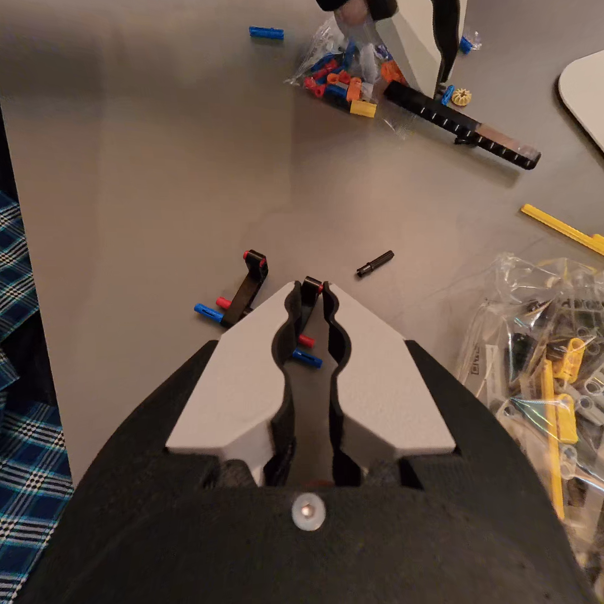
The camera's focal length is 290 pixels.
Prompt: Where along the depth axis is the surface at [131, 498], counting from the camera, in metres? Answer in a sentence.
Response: The estimated depth of the surface at [131, 498] from the camera is 0.054 metres.

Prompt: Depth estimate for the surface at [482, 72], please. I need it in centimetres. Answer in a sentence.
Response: The estimated depth of the surface at [482, 72] from the camera is 20.3 centimetres.

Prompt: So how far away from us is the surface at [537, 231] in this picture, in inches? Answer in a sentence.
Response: The range from the camera to the surface at [537, 231] is 6.7 inches.

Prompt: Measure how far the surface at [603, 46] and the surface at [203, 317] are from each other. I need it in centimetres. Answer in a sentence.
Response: The straight-line distance between the surface at [603, 46] and the surface at [203, 317] is 33.8 centimetres.

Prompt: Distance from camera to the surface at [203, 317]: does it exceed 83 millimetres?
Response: yep

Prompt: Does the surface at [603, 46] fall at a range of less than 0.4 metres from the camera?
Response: yep

